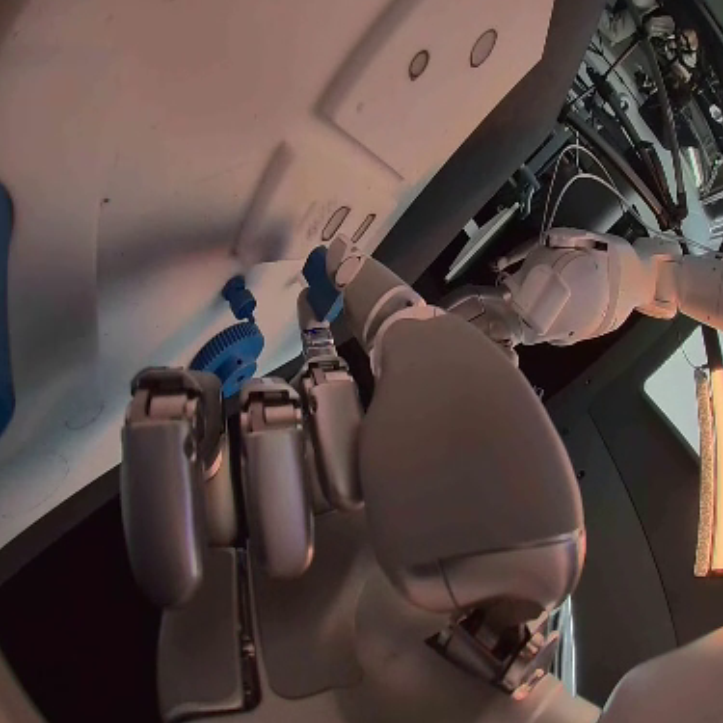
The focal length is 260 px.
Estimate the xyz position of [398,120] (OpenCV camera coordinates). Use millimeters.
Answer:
(17, -95, 106)

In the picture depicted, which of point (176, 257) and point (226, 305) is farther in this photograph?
point (226, 305)

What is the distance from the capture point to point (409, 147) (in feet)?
0.435

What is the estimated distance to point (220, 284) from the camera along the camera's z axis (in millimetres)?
121

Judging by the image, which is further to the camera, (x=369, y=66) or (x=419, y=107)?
(x=419, y=107)

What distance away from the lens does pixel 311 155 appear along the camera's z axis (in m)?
0.096

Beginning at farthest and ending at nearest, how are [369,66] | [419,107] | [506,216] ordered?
[506,216]
[419,107]
[369,66]

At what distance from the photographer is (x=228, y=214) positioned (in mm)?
91

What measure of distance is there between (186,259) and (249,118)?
0.170ft

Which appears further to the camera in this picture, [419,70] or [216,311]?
[216,311]

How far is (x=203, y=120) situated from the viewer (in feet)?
0.181

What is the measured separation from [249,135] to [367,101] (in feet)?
0.159

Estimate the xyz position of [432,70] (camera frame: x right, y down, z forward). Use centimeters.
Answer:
(3.1, -10.8, 8.8)

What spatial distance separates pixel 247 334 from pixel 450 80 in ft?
0.565

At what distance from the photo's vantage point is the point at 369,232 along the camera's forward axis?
7.61 inches

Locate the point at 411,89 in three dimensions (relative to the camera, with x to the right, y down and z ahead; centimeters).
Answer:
(2.2, -10.0, 9.3)

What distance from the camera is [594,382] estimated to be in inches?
79.93

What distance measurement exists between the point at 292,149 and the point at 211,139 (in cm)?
3.4

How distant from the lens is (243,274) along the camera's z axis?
0.130 m

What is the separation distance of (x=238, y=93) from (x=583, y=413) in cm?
284.7

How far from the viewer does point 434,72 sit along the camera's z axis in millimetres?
89

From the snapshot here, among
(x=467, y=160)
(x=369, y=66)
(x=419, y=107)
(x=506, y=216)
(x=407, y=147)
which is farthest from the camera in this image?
(x=506, y=216)
